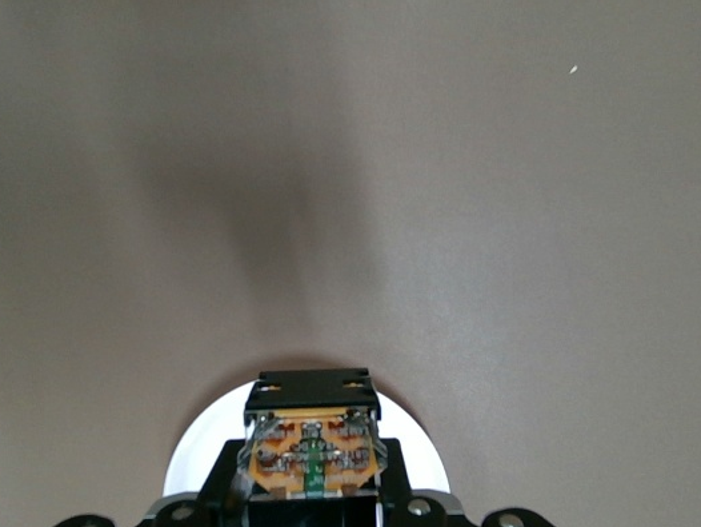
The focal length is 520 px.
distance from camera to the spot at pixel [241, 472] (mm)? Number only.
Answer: 141
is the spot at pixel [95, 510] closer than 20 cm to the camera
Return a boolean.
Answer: False
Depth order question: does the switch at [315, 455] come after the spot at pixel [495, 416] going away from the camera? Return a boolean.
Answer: False
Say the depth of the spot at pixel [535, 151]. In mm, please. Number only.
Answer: 320
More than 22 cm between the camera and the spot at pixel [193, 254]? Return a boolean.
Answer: True
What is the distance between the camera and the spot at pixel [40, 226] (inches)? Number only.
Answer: 12.9
